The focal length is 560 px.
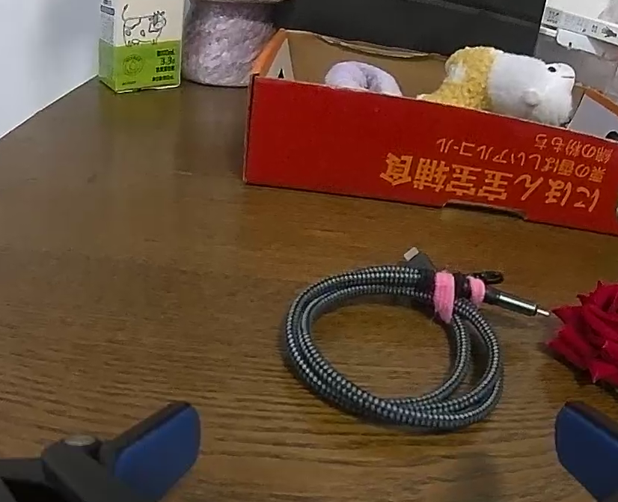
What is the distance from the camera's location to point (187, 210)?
1.049ft

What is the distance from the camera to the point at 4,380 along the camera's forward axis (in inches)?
7.38

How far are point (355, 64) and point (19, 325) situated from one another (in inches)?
11.89

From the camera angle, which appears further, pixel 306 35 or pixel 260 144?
pixel 306 35

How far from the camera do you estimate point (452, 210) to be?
1.181ft

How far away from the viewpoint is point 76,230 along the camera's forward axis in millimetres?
287

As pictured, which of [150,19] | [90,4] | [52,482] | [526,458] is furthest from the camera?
[90,4]

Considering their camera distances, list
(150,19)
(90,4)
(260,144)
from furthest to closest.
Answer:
(90,4) → (150,19) → (260,144)

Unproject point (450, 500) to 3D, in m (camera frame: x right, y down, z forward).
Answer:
(0.044, 0.081, 0.164)

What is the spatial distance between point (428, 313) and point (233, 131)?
10.31 inches

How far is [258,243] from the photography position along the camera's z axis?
29.5cm

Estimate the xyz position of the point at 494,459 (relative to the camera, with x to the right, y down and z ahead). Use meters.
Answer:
(0.064, 0.074, 0.180)

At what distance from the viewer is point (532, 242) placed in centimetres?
33.4

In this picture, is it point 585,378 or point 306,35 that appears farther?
point 306,35

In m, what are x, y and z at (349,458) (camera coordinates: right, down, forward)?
(0.012, 0.069, 0.178)

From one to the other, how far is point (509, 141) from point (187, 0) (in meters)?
0.395

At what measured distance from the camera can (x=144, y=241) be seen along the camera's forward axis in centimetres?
28.6

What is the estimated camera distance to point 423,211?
1.163 ft

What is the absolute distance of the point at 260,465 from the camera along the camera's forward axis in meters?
0.172

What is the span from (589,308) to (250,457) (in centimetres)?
15.6

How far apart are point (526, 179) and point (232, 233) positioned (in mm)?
192

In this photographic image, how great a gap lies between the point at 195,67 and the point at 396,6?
21.8 centimetres

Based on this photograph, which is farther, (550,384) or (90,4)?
(90,4)
